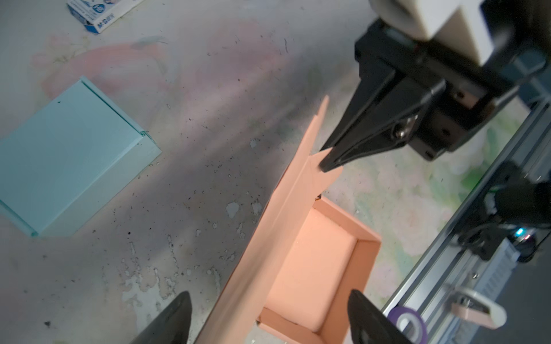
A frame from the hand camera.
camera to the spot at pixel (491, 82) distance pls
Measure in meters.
0.109 m
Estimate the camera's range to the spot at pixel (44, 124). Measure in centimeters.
22.2 cm
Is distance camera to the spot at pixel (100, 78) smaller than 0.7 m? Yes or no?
yes
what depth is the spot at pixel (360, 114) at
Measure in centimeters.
14.7 cm
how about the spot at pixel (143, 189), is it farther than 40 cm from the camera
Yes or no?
no
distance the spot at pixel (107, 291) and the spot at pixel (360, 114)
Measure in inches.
13.1 in
